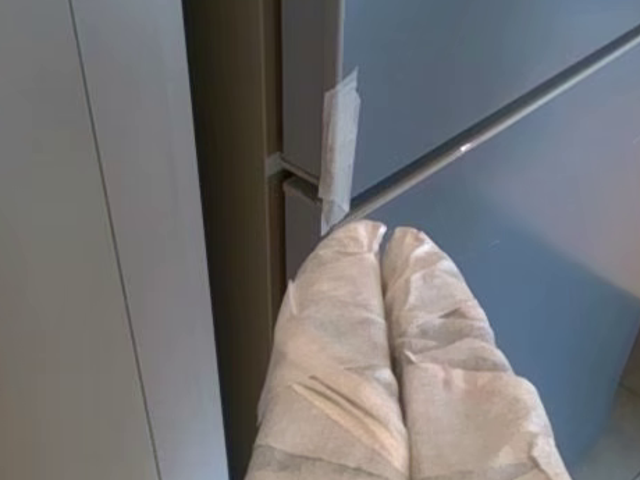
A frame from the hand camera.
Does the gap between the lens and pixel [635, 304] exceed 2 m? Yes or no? no
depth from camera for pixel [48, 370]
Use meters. ~0.539 m
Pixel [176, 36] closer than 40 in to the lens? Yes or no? yes
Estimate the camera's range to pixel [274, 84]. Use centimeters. ~52.5 cm
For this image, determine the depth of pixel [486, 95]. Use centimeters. ~60.4 cm
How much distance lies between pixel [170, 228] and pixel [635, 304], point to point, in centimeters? ~75.4 cm
